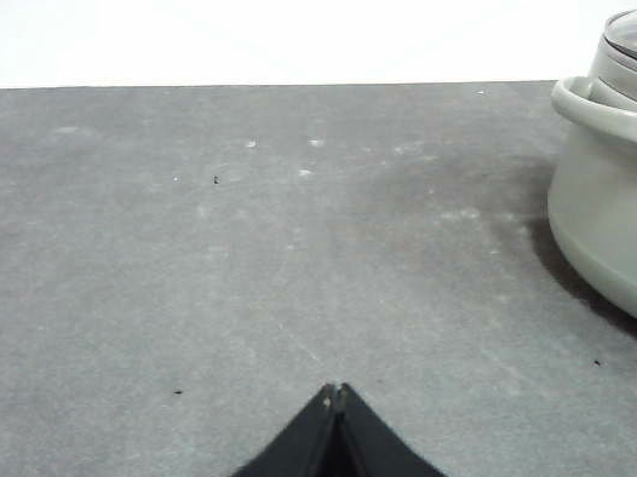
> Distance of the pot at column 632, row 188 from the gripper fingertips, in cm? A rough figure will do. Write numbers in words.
Twenty-two centimetres
